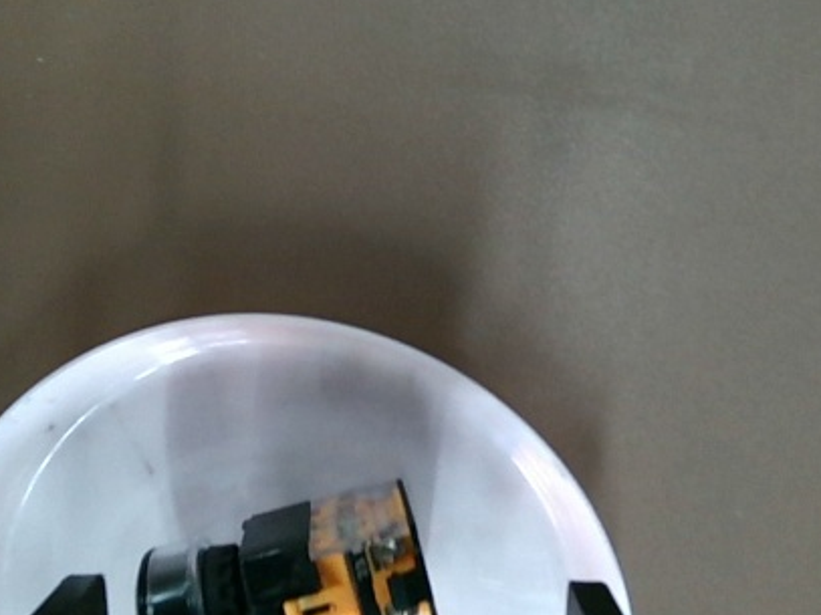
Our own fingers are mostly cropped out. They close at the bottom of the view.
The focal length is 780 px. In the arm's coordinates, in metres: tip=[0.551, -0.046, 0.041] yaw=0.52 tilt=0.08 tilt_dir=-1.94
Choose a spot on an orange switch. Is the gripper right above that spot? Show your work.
Orange switch: at (285, 587)
Where the gripper would land: (347, 588)
Error right in the image ≈ -0.014 m
Error up in the image ≈ 0.000 m
Image right, in the arm's axes = (cos(yaw), sin(yaw)) = (cos(0.52), sin(0.52)) = (0.868, 0.497)
Image up, in the arm's axes = (-sin(yaw), cos(yaw)) = (-0.497, 0.868)
Move = error right × image right + error up × image up = -0.014 × (0.868, 0.497) + 0.000 × (-0.497, 0.868) = (-0.012, -0.007) m
New position = tip + move = (0.551, -0.046) + (-0.012, -0.007) = (0.539, -0.053) m
Distance to move = √((-0.012)² + (-0.007)²) = 0.014 m
Lined up (within 0.02 m)? 0.014 < 0.02, so yes
